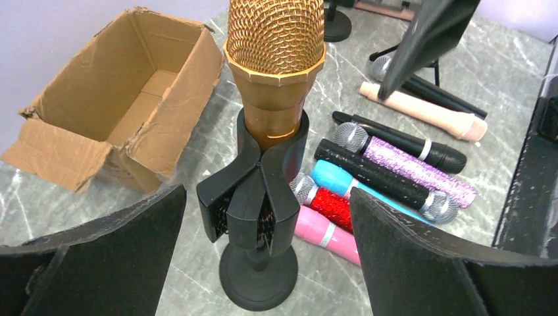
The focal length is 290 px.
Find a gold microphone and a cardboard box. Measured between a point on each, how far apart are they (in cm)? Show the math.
Gold microphone: at (274, 49), depth ≈ 16.4 cm
Cardboard box: at (113, 114), depth ≈ 48.7 cm
Offset across the image ≈ 28.2 cm
Depth offset = 48.7 - 16.4 = 32.3 cm
Total distance = sqrt(offset across the image^2 + depth offset^2) = sqrt(28.2^2 + 32.3^2) = 42.9 cm
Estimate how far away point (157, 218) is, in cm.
11.5
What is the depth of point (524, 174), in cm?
50.6
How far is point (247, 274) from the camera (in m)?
0.383
